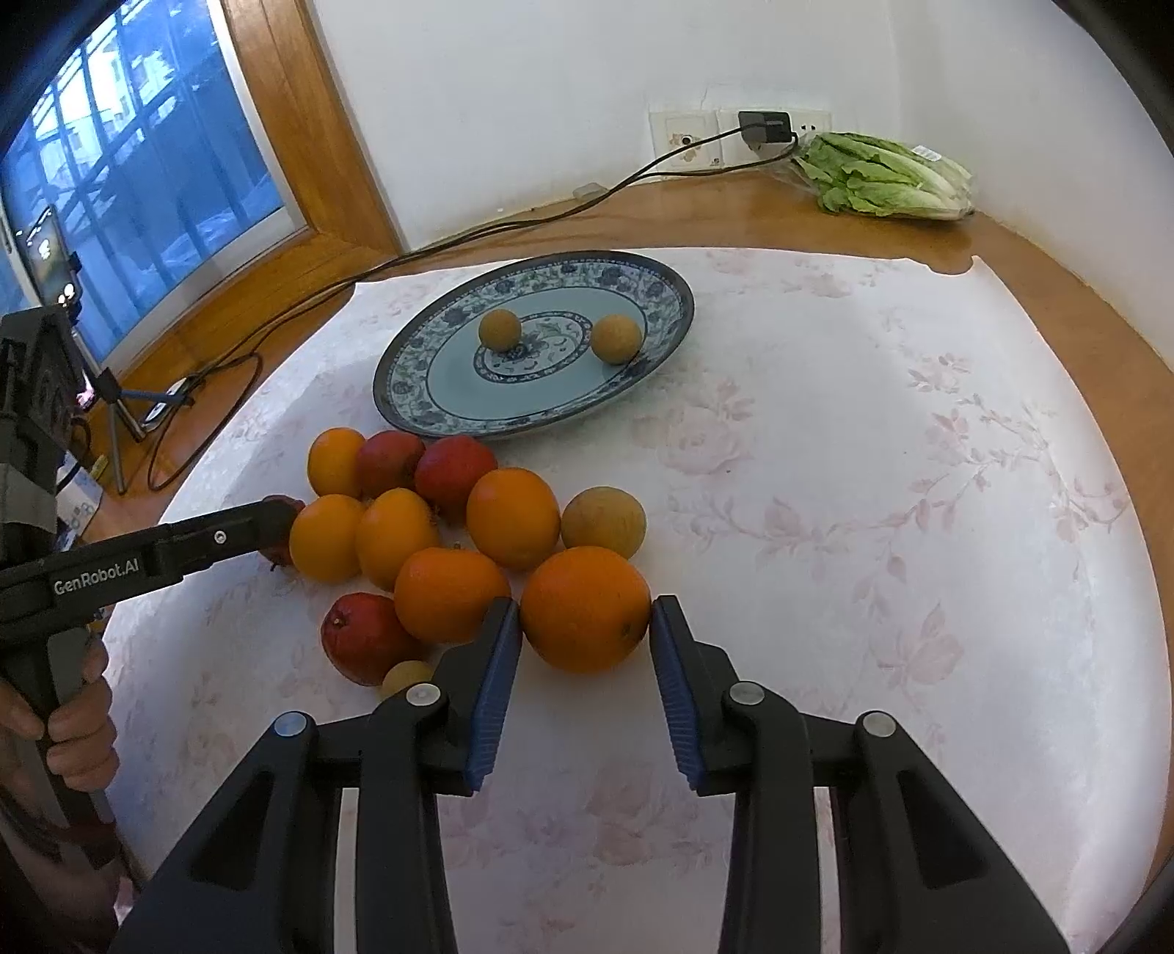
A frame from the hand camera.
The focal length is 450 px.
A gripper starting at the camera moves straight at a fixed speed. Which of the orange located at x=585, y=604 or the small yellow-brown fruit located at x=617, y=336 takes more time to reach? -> the small yellow-brown fruit
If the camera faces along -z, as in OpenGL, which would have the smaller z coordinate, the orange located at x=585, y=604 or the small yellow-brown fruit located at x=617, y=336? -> the small yellow-brown fruit
